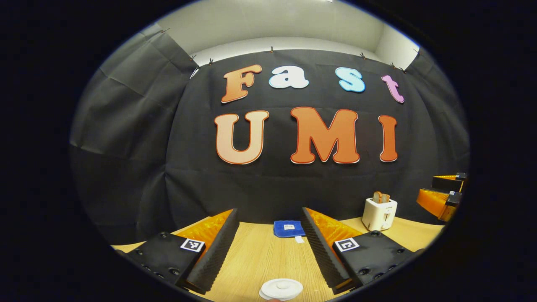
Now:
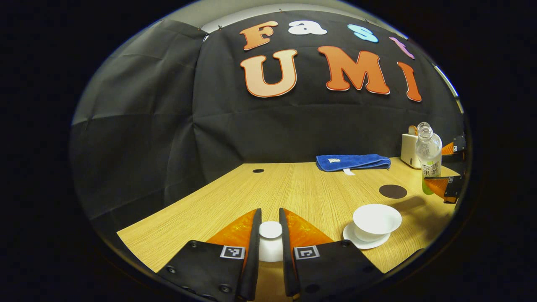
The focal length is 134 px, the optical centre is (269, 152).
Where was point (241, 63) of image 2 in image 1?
[215, 120]
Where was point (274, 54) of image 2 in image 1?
[247, 115]
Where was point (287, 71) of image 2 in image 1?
[255, 138]
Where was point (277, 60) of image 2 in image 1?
[248, 122]
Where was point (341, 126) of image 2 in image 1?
[300, 196]
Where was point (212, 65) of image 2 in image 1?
[190, 116]
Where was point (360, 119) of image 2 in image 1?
[321, 189]
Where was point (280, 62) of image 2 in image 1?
[250, 126]
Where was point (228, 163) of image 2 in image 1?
[193, 214]
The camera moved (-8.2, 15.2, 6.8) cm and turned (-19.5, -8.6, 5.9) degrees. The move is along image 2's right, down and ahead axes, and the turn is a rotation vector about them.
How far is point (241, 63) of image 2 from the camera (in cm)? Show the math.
Match in image 1: (215, 120)
Lens distortion: too large to triangulate
Depth ≈ 58.2 cm
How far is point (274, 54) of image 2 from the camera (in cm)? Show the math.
Match in image 1: (247, 115)
Lens distortion: too large to triangulate
Depth ≈ 53.1 cm
